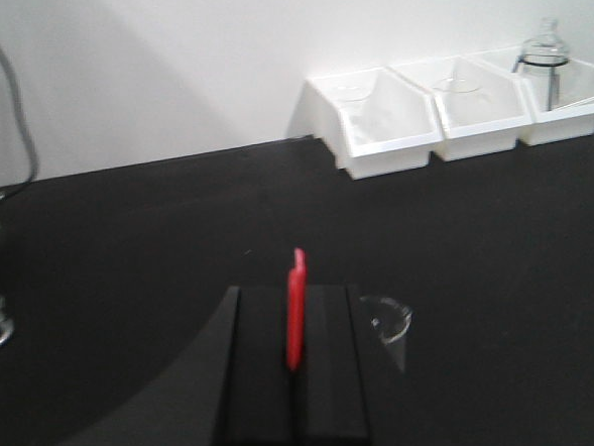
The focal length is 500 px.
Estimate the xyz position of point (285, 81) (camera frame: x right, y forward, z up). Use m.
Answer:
(-0.020, 0.893, 0.259)

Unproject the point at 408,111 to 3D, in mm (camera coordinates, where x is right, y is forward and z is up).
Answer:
(186, 820, 186)

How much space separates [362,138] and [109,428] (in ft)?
2.828

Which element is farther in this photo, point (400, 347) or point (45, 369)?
point (45, 369)

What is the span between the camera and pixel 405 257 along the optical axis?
623 millimetres

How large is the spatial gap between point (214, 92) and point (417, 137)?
362mm

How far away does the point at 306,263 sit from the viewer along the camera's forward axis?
0.624m

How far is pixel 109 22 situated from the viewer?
76.7cm

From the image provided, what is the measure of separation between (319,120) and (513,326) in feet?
1.682

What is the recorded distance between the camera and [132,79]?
2.690 ft

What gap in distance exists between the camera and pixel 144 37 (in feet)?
2.596

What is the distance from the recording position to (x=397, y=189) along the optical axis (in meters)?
0.761

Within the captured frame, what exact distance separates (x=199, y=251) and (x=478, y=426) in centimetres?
38.6

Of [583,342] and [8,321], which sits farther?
[8,321]

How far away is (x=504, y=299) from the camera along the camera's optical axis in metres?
0.555

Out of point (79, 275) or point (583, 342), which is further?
point (79, 275)

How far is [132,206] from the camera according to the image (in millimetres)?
773

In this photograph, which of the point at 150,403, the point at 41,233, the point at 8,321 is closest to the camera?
the point at 150,403

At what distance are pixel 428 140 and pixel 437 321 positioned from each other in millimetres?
330

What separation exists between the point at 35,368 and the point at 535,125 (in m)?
0.785

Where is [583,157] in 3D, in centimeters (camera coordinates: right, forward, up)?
(46.3, 80.9, 10.6)

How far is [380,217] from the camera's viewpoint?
27.66 inches

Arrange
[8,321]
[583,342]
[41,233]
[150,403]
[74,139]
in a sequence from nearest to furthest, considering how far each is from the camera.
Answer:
1. [150,403]
2. [583,342]
3. [8,321]
4. [41,233]
5. [74,139]
